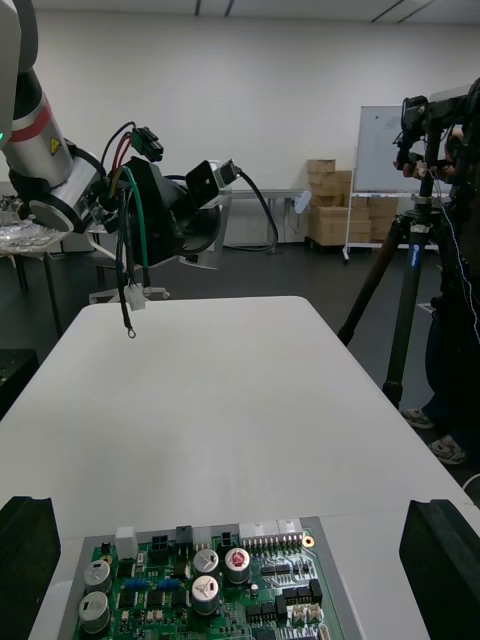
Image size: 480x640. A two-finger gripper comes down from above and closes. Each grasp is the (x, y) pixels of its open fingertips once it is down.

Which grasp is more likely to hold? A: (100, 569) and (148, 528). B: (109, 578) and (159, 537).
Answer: A

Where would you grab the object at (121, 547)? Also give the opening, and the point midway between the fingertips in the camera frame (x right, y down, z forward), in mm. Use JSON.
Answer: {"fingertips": [[104, 545], [150, 552]], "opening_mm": 36, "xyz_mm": [-81, 173, 295]}

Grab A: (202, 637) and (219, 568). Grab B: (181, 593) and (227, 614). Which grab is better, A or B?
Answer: B

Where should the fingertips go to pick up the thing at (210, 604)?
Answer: [[180, 588], [232, 611]]

